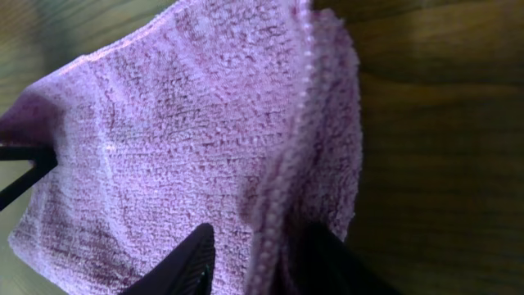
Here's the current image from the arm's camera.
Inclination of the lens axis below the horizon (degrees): 57
